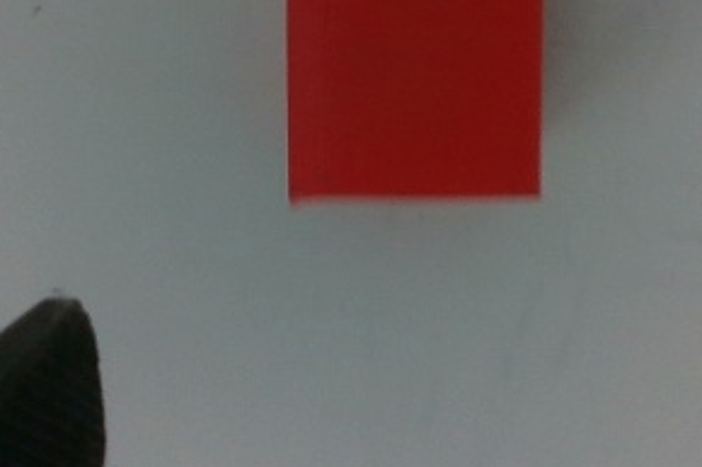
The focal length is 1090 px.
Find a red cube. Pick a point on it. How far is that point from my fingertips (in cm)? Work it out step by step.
Where the fingertips would meet: pixel (422, 402), depth ≈ 11.9 cm
Red cube: pixel (415, 13), depth ≈ 20.5 cm
Forward = object depth - fingertip depth = 20.5 - 11.9 = 8.6 cm
Right of the fingertips ≈ 0.4 cm
Down from the fingertips ≈ -5.0 cm
Straight-line distance = sqrt(forward^2 + right^2 + down^2) = sqrt(8.6^2 + 0.4^2 + (-5.0)^2) = 10.0 cm
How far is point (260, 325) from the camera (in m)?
0.266
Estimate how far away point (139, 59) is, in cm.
25.9
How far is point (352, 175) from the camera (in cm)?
20.7
